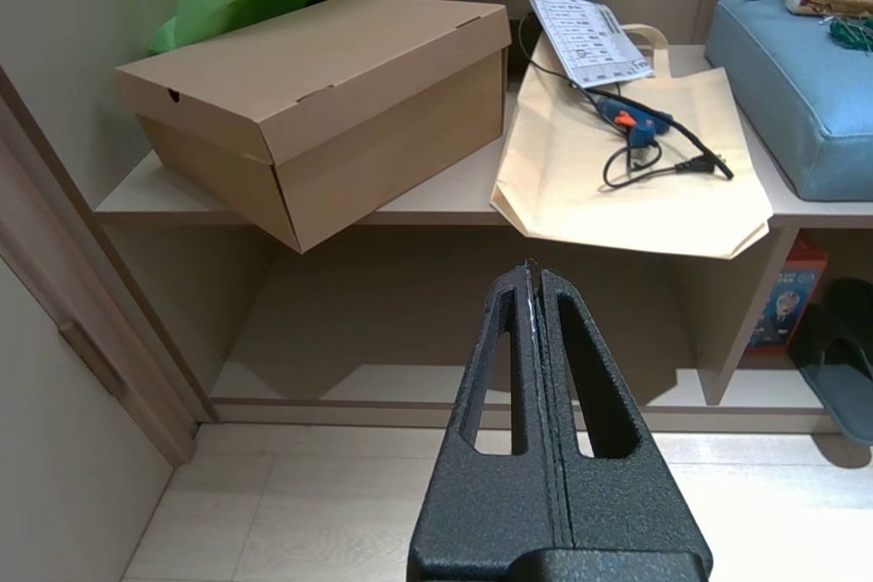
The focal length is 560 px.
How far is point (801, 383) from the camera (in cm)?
87.9
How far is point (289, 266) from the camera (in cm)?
110.5
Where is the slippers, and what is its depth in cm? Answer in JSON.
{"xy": [852, 379], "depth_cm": 85.6}
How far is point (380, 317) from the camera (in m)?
1.002
